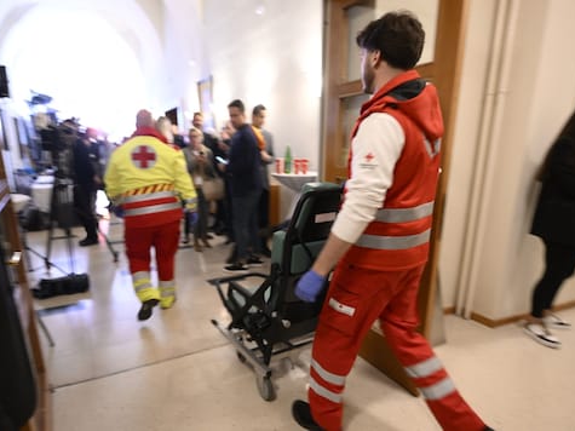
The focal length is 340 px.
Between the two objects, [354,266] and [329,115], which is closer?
[354,266]

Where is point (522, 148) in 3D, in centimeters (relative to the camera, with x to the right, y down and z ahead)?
(152, -44, 235)

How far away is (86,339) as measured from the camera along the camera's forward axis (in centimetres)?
230

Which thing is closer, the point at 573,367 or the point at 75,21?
the point at 573,367

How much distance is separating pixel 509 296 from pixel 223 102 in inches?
207

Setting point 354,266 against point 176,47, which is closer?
point 354,266

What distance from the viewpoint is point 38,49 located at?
1078 centimetres

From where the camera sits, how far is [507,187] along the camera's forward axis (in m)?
2.44

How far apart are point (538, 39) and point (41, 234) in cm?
610

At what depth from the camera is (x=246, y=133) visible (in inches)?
135

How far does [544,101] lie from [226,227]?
3410 mm

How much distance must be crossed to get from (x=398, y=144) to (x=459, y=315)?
6.84 feet

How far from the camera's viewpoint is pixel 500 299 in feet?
8.48

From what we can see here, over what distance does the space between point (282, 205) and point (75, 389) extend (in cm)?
298

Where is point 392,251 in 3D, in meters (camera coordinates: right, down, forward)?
(0.39, 0.13, 1.32)

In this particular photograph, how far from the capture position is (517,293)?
2.66 meters

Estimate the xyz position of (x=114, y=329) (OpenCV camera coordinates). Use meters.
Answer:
(-1.27, 0.84, 2.44)

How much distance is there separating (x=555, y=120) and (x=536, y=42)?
53cm

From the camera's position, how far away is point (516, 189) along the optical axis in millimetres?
2415

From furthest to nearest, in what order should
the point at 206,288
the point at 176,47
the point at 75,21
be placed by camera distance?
the point at 75,21, the point at 176,47, the point at 206,288

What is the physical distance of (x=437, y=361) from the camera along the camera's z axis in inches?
56.2

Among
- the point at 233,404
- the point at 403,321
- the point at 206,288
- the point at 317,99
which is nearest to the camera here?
the point at 403,321

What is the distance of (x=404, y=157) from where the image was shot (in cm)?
125
